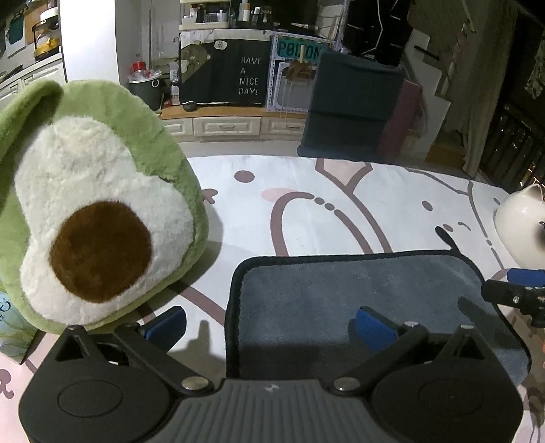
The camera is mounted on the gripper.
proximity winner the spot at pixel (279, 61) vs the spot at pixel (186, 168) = spot at pixel (186, 168)
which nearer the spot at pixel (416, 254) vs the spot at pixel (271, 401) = spot at pixel (271, 401)
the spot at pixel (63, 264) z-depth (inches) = 4.6
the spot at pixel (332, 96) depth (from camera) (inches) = 34.2
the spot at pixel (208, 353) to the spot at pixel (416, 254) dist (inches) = 9.1
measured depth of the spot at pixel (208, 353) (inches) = 6.5
